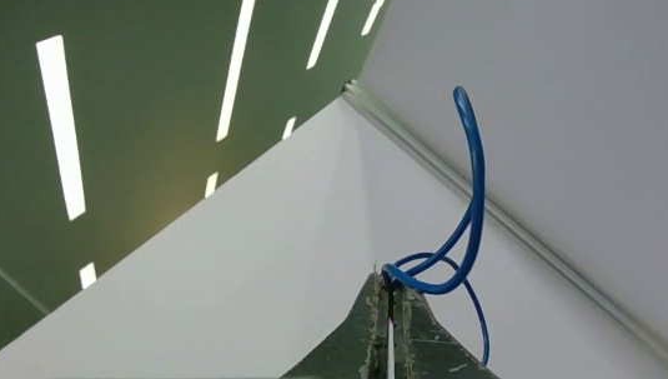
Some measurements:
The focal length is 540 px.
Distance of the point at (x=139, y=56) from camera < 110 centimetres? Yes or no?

No

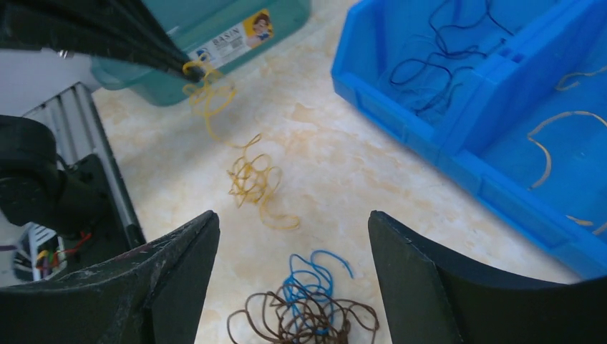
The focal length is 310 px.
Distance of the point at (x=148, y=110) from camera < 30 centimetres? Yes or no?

No

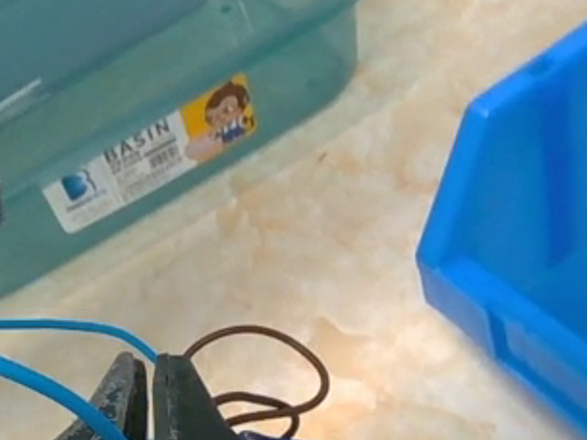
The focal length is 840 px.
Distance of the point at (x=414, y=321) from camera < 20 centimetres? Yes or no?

No

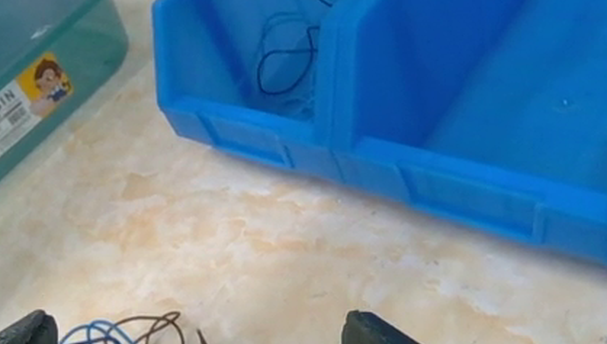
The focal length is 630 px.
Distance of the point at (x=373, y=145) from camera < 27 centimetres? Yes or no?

No

